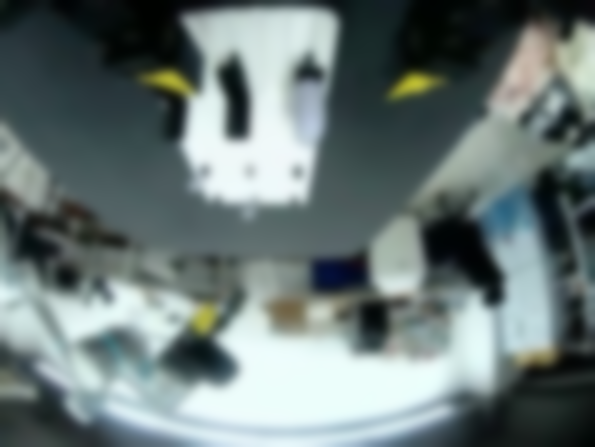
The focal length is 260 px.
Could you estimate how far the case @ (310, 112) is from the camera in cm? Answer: Approx. 16.6 cm.
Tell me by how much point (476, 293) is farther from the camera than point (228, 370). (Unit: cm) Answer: Approx. 245.7 cm.
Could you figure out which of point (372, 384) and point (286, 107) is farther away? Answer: Point (372, 384).
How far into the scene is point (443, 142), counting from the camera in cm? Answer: Approx. 28.2 cm.
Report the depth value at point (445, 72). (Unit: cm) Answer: Approx. 6.5 cm.
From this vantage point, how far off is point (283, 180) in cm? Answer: Approx. 34.2 cm.
